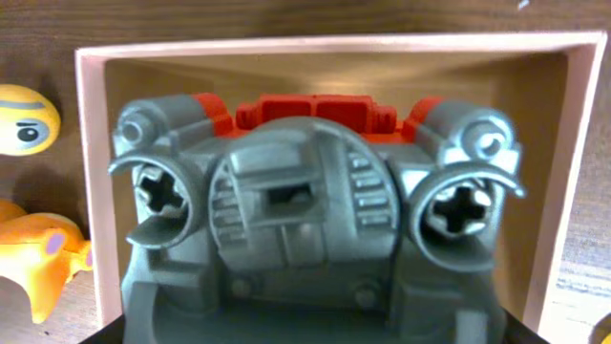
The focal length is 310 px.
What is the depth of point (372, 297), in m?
0.071
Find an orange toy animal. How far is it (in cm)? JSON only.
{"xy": [45, 249], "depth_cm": 24.3}
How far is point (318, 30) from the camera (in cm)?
20.0
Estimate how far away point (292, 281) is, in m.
0.071
